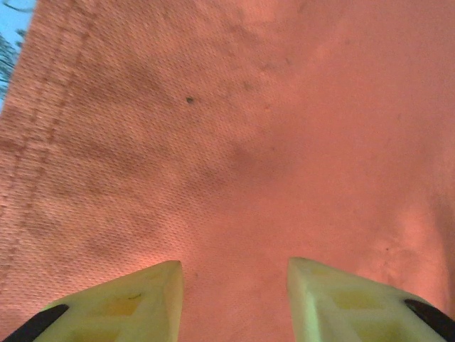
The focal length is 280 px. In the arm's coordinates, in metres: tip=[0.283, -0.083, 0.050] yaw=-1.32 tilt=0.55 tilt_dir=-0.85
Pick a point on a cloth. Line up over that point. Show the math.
Cloth: at (229, 138)
Going straight down, the gripper lands at: (194, 232)
Error right in the picture ≈ 0.018 m
Error up in the picture ≈ 0.042 m
Picture right, in the arm's axes = (cos(yaw), sin(yaw)) = (cos(-1.32), sin(-1.32)) = (0.248, -0.969)
Picture up, in the arm's axes = (-sin(yaw), cos(yaw)) = (0.969, 0.248)
Move = error right * picture right + error up * picture up = 0.018 * (0.248, -0.969) + 0.042 * (0.969, 0.248) = (0.045, -0.007) m
New position = tip + move = (0.283, -0.083) + (0.045, -0.007) = (0.328, -0.090) m
Distance to move = sqrt(0.045^2 + (-0.007)^2) = 0.046 m
Lined up before the move (within 0.02 m)? 0.046 >= 0.02, so no
